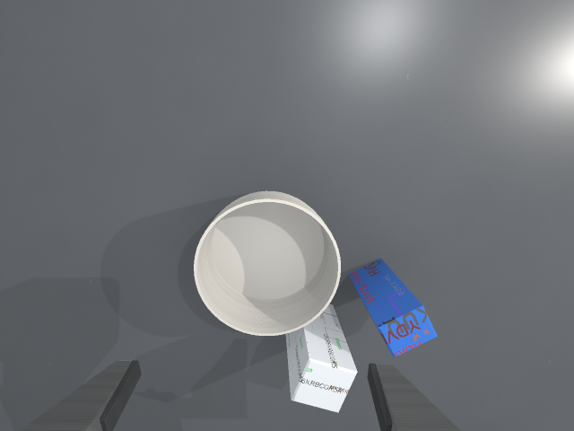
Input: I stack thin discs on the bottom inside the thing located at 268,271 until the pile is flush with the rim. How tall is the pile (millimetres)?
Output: approx. 32mm
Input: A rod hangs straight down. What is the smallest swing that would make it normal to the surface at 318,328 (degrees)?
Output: approx. 90°
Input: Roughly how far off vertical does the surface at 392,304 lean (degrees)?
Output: approx. 0°
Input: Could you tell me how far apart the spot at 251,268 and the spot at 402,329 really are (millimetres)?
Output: approx. 86mm
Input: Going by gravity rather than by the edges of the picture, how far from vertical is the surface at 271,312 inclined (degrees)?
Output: approx. 4°
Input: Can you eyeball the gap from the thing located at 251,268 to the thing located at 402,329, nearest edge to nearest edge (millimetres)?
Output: approx. 16mm
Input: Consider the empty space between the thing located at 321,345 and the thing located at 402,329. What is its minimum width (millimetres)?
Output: approx. 17mm
